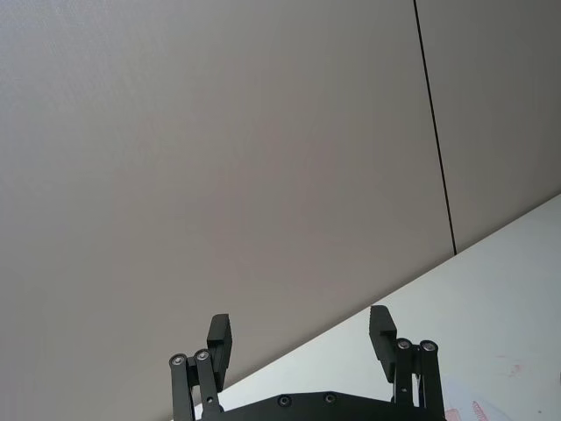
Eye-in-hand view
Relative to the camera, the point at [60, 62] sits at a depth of 11.7 inches.
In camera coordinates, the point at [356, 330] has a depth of 17.2 inches.
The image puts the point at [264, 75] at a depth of 14.6 inches.
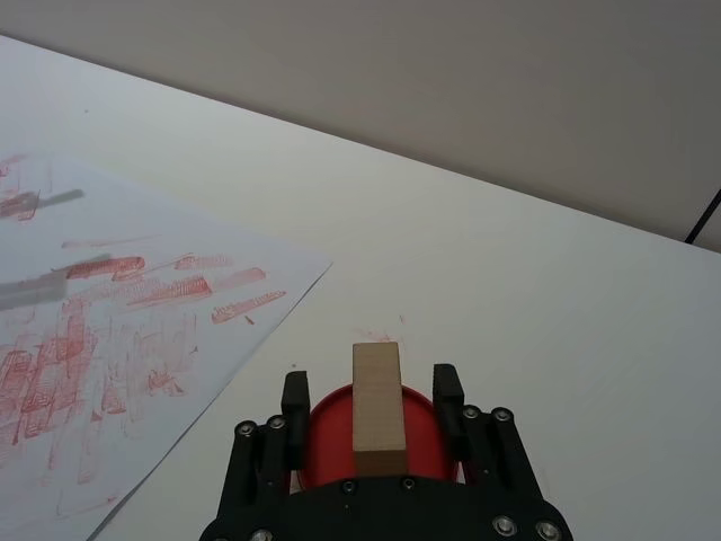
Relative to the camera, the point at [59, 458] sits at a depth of 7.2 inches.
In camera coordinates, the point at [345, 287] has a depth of 10.6 inches.
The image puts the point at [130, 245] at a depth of 11.2 inches.
